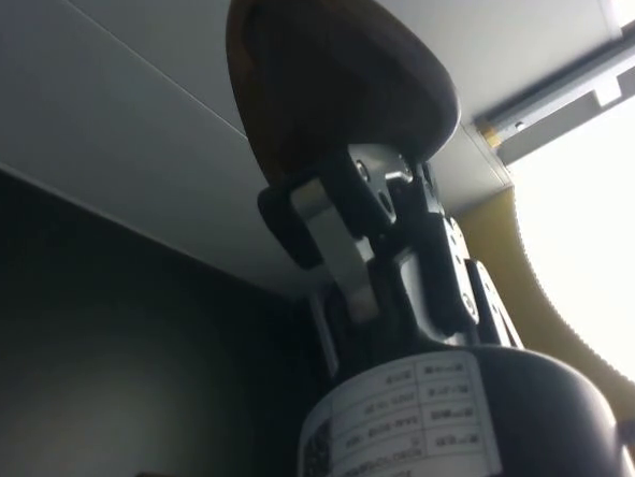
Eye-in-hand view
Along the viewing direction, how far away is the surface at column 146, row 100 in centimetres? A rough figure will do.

approximately 116 centimeters

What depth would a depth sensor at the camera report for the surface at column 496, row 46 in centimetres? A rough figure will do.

approximately 119 centimeters

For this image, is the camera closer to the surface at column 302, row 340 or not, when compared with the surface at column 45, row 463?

no

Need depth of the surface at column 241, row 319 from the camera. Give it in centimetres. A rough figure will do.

approximately 185 centimeters

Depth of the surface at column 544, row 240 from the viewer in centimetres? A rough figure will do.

approximately 152 centimeters

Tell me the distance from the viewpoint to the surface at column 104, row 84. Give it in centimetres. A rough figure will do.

approximately 110 centimeters

